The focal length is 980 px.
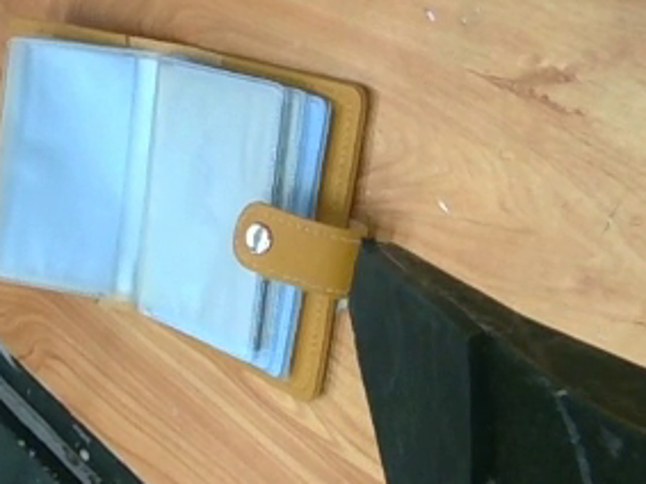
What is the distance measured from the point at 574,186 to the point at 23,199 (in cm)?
19.5

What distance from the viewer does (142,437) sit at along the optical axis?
0.391m

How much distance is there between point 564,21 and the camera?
0.871 ft

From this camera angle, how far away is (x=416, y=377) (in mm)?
125

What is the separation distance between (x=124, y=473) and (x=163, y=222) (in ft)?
0.399

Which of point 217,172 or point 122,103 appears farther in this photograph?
point 122,103

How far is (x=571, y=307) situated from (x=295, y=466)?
0.115 meters

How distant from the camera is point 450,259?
0.973 feet

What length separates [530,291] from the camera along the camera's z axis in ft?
0.931

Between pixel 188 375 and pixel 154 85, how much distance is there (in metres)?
0.109

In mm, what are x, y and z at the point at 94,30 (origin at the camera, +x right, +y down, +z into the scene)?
(-89, -83, 373)

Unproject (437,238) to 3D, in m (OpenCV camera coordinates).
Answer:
(0.031, -0.002, 0.298)

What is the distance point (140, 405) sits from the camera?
1.275 ft

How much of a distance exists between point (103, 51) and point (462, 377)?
27.0 cm

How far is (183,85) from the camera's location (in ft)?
1.091

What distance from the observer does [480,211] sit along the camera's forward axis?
0.948 feet

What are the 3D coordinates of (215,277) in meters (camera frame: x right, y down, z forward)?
(-0.037, 0.012, 0.338)

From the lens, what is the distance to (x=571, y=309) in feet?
0.912

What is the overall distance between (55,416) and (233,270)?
0.489ft
